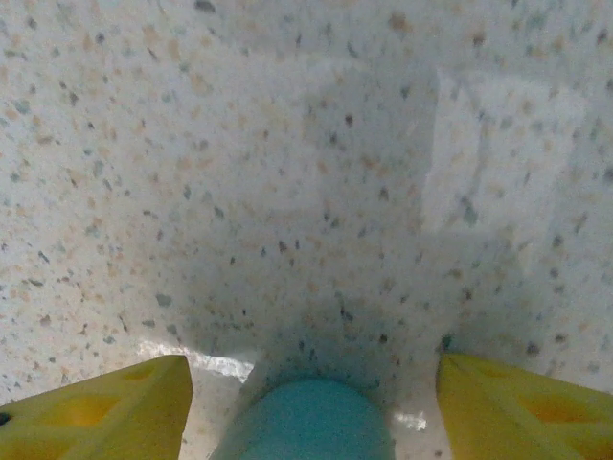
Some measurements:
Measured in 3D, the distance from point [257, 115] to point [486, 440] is 3.1 inches.
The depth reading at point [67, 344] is 4.2 inches.
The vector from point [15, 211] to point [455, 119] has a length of 4.3 inches.
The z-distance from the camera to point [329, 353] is 3.8 inches.
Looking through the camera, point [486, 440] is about 2.7 inches away.
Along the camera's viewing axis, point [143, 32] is 3.1 inches out.
